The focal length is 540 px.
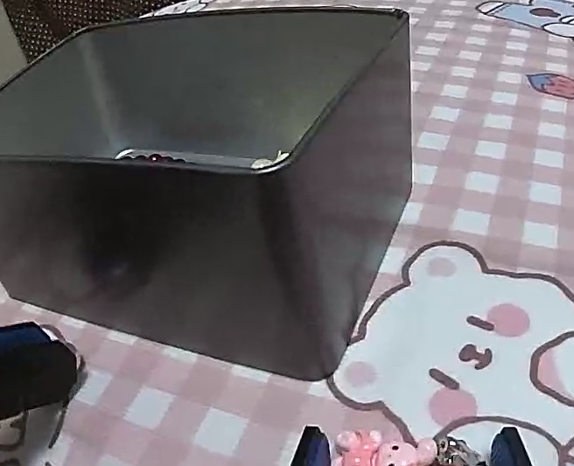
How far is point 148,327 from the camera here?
16.0 cm

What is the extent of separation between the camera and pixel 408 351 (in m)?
0.145

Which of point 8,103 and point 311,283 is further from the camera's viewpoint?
point 8,103

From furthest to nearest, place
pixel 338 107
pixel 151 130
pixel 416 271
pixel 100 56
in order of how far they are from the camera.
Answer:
pixel 151 130 > pixel 100 56 > pixel 416 271 > pixel 338 107

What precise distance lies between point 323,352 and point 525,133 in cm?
14.3

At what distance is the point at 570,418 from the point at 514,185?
0.326ft

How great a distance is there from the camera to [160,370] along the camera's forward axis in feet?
0.515

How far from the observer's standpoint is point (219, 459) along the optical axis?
5.17 inches

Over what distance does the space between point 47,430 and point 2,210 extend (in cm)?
6.8

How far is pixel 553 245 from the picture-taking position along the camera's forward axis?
0.539ft

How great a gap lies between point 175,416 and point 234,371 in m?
0.022

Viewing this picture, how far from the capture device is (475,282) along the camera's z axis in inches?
6.25

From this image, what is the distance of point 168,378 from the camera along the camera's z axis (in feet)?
0.505

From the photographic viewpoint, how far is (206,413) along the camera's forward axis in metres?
0.142

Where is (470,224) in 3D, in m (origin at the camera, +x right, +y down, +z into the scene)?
(0.063, -0.004, 0.179)

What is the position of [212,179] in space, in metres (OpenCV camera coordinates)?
(-0.015, -0.011, 0.105)

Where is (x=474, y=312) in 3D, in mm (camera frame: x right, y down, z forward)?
(55, 23, 150)

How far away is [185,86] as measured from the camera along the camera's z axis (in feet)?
0.705

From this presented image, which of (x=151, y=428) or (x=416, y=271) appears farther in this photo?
(x=416, y=271)

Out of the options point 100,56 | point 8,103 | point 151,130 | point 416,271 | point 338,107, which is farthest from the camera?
point 151,130

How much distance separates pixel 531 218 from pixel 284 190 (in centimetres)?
11.2

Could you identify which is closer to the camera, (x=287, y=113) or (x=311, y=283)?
(x=311, y=283)

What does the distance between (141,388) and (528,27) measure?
12.22 inches
